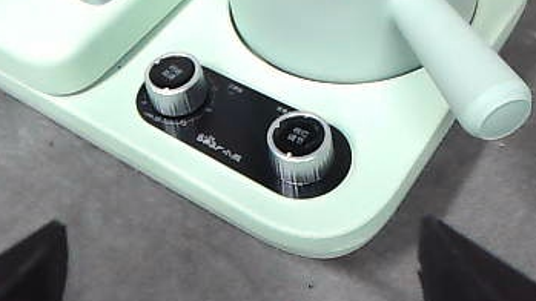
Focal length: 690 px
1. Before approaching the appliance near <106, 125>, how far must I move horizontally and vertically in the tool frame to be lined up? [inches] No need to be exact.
left: 3; down: 4
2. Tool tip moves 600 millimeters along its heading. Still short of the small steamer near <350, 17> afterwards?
no
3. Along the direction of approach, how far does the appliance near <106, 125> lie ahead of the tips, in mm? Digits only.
254
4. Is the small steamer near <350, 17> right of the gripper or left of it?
right
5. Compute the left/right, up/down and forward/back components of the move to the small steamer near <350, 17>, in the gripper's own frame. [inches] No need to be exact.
right: 2; down: 1; forward: 9
